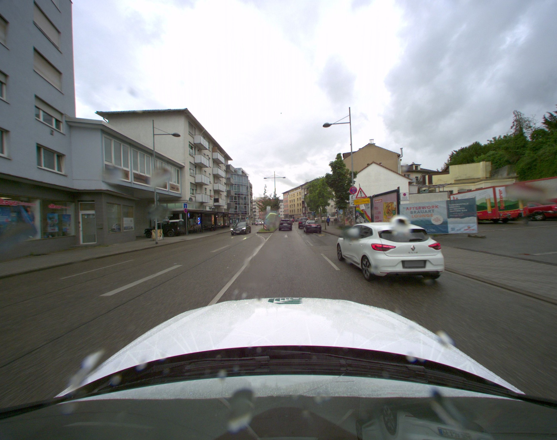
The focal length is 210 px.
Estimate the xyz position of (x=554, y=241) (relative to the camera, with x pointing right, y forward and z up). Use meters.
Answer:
(10.54, 8.09, -0.88)

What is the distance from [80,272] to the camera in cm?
729

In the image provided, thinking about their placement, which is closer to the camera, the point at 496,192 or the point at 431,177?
the point at 496,192

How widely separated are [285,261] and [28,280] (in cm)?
810

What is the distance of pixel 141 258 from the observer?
923 centimetres

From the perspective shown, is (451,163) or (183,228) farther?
(451,163)

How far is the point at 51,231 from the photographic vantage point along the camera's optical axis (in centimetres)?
1470

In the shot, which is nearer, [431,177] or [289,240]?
[289,240]

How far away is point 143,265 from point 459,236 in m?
14.8

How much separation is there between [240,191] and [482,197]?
5873 cm

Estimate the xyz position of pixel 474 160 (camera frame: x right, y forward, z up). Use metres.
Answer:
(45.64, 49.60, 13.61)

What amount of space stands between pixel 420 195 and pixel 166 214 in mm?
37172

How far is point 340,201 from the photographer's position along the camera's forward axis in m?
18.4

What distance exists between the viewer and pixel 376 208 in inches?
623

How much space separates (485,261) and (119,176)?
23.0m

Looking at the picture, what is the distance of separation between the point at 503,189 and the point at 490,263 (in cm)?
1271

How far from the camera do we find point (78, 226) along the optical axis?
15.0 metres

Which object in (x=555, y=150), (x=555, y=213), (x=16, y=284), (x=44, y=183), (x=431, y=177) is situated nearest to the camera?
(x=16, y=284)

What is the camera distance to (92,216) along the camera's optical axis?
1533cm

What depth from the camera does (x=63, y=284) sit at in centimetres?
571

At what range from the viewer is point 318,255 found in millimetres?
8624

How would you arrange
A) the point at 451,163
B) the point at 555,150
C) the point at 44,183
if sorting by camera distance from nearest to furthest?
the point at 44,183 → the point at 555,150 → the point at 451,163

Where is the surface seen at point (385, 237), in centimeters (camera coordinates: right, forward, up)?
(234, 473, -42)
